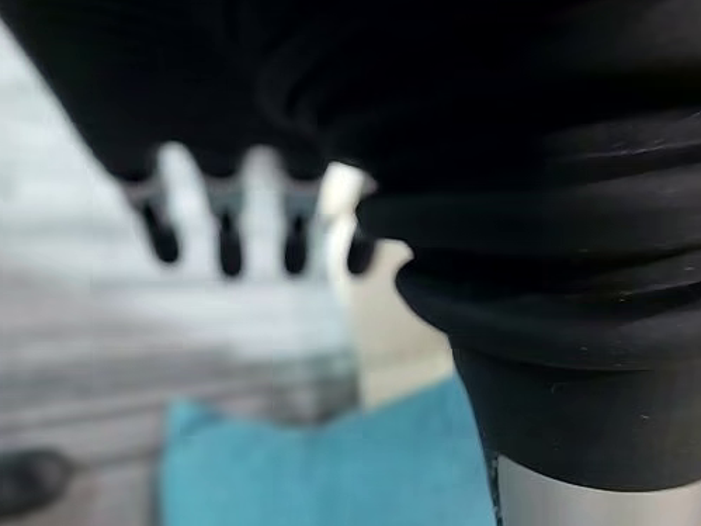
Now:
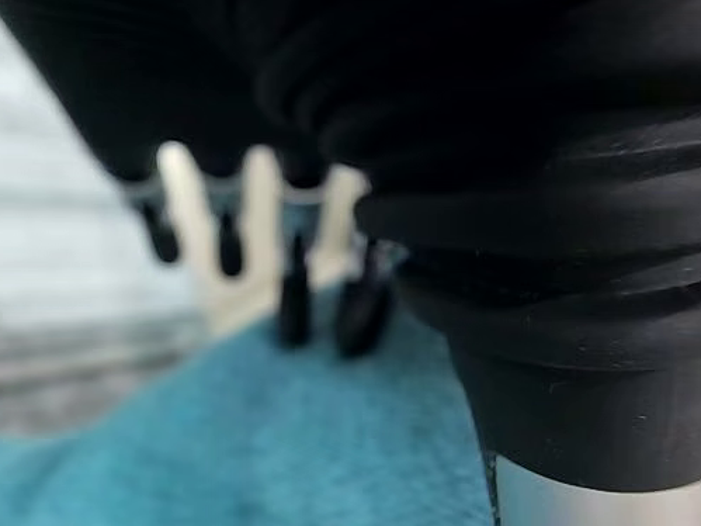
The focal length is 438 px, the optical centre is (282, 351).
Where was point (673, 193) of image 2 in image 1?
on the gripper
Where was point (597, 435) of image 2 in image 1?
on the gripper
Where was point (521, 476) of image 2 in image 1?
on the gripper
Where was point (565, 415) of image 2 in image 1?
on the gripper
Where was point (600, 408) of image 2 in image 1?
on the gripper
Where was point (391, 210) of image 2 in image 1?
on the gripper
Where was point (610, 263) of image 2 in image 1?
on the gripper
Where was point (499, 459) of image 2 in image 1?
on the gripper
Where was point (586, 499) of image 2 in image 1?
on the gripper
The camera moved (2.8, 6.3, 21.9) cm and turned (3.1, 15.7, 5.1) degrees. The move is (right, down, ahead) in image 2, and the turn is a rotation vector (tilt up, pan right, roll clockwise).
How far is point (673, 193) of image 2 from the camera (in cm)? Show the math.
Same point in image 1: it moves with the camera, so can't triangulate
Estimated depth ≈ 4.7 cm
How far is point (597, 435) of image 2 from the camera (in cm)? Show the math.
Same point in image 1: it moves with the camera, so can't triangulate
Estimated depth ≈ 6.2 cm
